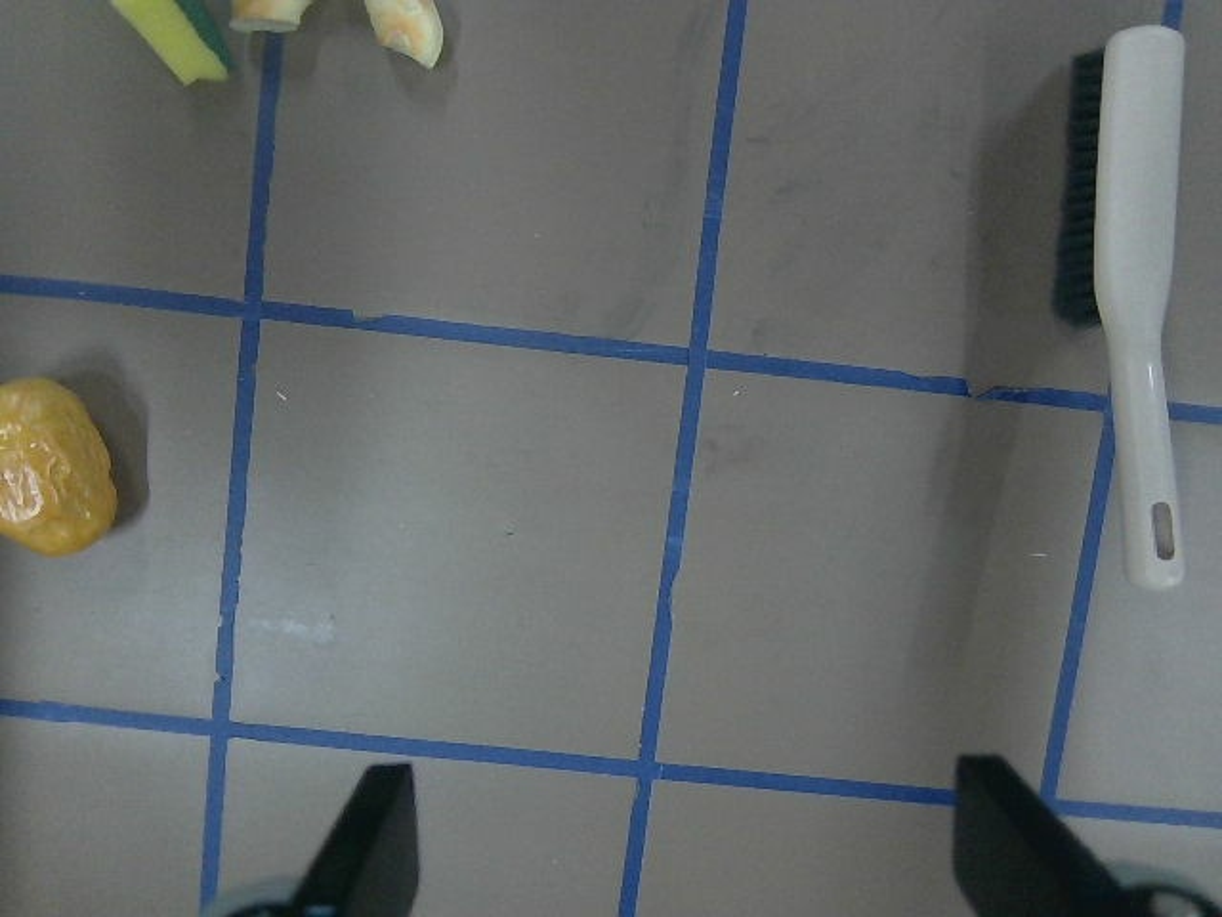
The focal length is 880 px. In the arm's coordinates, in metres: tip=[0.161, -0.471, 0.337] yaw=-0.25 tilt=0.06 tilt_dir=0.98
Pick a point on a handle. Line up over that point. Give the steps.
Handle: pixel (1138, 390)
Where the gripper would land: (627, 537)
Offset right in the image ≈ 0.254 m
Offset up in the image ≈ 0.077 m
Image right, in the arm's axes = (cos(yaw), sin(yaw)) = (cos(-0.25), sin(-0.25)) = (0.969, -0.247)
Image up, in the arm's axes = (-sin(yaw), cos(yaw)) = (0.247, 0.969)
Move = offset right × image right + offset up × image up = 0.254 × (0.969, -0.247) + 0.077 × (0.247, 0.969) = (0.265, 0.012) m
New position = tip + move = (0.161, -0.471) + (0.265, 0.012) = (0.426, -0.459) m
Distance to move = √(0.265² + 0.012²) = 0.265 m
Lined up to begin with (within 0.02 m)? 0.265 ≥ 0.02, so no
